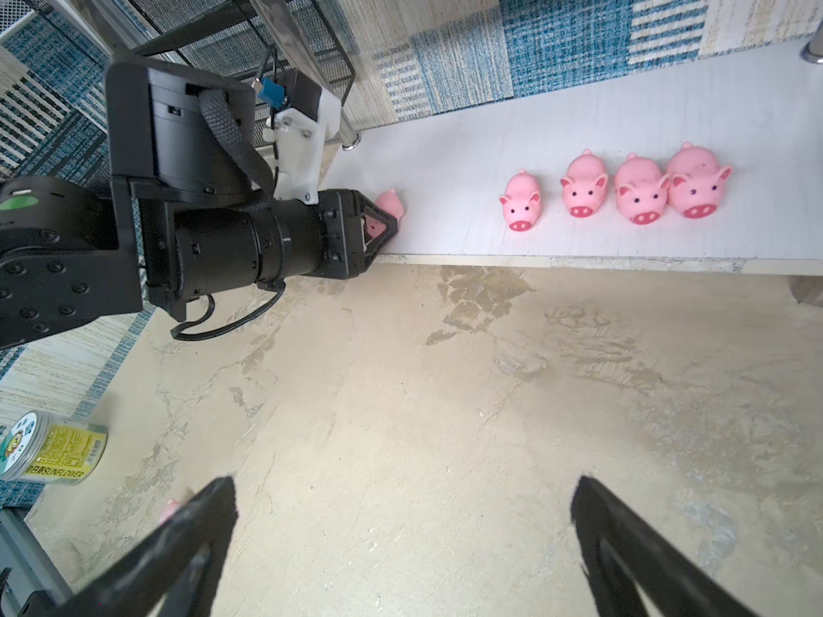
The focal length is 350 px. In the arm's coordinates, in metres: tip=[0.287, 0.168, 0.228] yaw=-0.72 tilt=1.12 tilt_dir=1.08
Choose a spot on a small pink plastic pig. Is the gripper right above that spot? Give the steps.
Small pink plastic pig: pixel (697, 187)
Spot straight below the gripper: (525, 537)
Offset right in the image ≈ 0.160 m
Offset up in the image ≈ 0.178 m
Image right, in the arm's axes = (cos(yaw), sin(yaw)) = (cos(-0.72), sin(-0.72)) = (0.752, -0.659)
Image up, in the arm's axes = (-sin(yaw), cos(yaw)) = (0.659, 0.752)
Move = offset right × image right + offset up × image up = 0.160 × (0.752, -0.659) + 0.178 × (0.659, 0.752) = (0.238, 0.028) m
New position = tip + move = (0.287, 0.168) + (0.238, 0.028) = (0.525, 0.196) m
Distance to move = √(0.238² + 0.028²) = 0.240 m
Lined up (within 0.02 m)? 0.240 ≥ 0.02, so no
